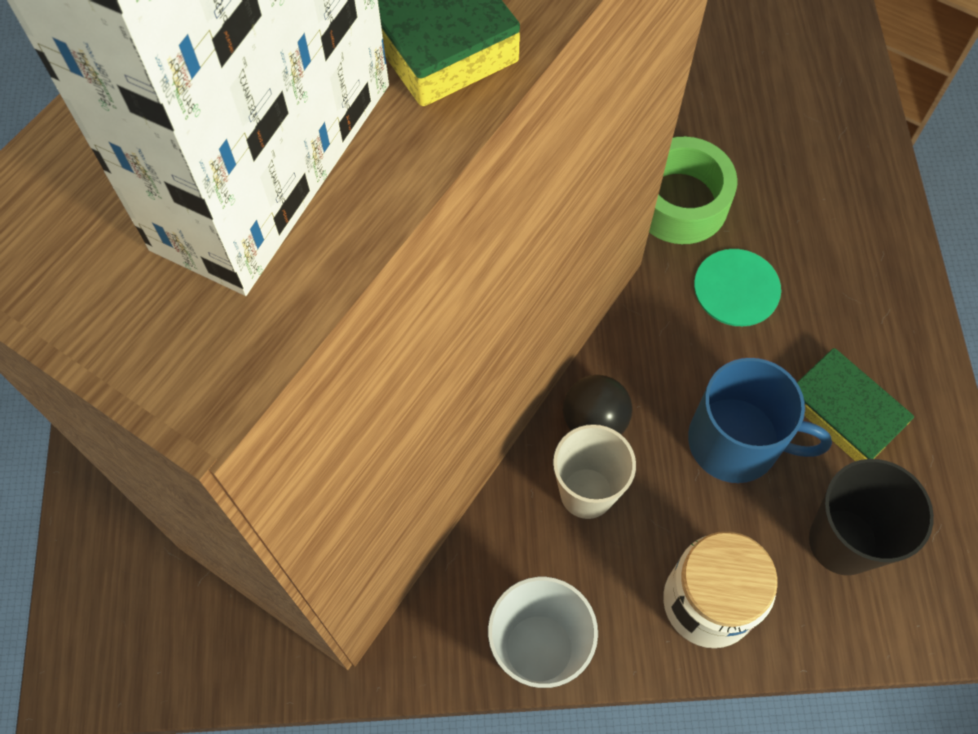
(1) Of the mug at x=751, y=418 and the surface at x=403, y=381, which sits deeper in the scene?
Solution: the mug at x=751, y=418
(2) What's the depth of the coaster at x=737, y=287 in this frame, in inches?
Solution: 44.4 inches
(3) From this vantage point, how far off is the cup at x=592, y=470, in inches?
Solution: 41.2 inches
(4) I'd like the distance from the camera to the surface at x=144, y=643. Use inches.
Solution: 38.7 inches
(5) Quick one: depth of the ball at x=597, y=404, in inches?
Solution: 39.7 inches
